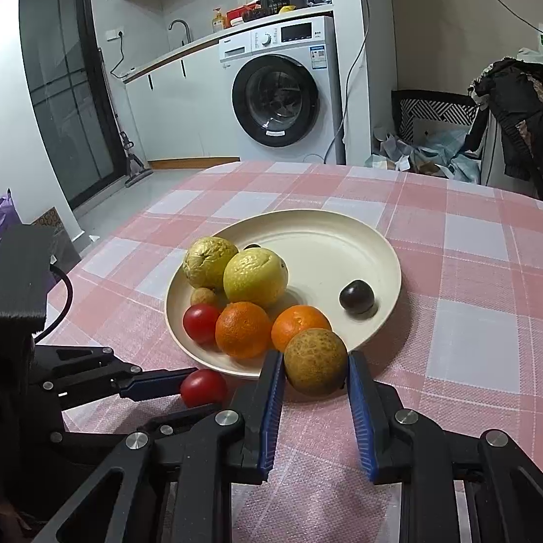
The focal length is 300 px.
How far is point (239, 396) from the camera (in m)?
0.093
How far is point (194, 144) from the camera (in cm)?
177.2
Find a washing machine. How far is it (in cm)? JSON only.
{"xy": [280, 69], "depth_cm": 106.9}
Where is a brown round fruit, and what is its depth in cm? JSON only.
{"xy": [315, 356], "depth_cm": 11.0}
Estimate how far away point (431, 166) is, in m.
1.257
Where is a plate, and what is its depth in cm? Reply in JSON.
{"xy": [329, 250], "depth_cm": 28.8}
